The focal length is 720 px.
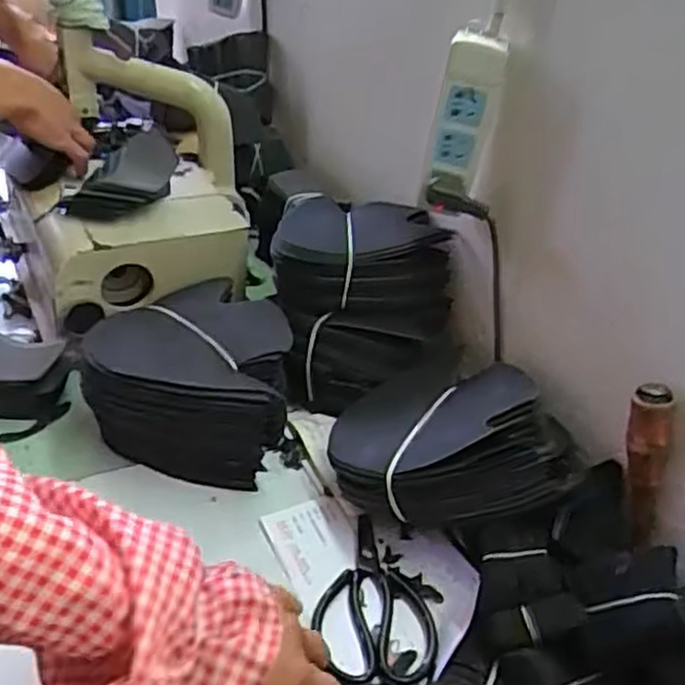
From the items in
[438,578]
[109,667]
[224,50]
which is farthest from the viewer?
[224,50]

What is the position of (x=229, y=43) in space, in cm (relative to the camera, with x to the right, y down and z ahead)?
(-17.6, -46.3, 112.2)

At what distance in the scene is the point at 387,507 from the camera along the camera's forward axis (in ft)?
2.056

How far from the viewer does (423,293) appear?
30.60 inches

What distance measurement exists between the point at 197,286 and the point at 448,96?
0.326 metres

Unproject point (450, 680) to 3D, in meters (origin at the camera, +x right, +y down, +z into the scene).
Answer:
(0.081, 0.255, 0.546)

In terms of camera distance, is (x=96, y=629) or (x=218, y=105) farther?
(x=218, y=105)

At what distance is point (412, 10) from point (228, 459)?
1.016 m

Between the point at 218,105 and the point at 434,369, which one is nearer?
the point at 434,369

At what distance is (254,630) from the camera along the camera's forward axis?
0.403m

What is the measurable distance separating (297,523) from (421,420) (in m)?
0.149

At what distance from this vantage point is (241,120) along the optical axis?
116.7 cm

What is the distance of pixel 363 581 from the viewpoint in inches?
24.69

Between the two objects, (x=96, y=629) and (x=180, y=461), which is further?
(x=180, y=461)

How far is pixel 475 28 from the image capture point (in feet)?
2.189

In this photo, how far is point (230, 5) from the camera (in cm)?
119.3

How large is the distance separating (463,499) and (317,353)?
0.786 feet

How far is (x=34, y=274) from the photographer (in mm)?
898

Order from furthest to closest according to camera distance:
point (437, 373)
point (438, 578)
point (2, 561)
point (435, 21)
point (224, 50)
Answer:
point (435, 21)
point (224, 50)
point (437, 373)
point (438, 578)
point (2, 561)

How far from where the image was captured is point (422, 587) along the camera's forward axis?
2.051ft

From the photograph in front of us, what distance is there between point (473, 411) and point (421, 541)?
13.0 centimetres

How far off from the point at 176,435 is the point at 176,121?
53.0 centimetres

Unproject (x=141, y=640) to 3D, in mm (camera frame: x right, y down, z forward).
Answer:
(-96, 143, 347)
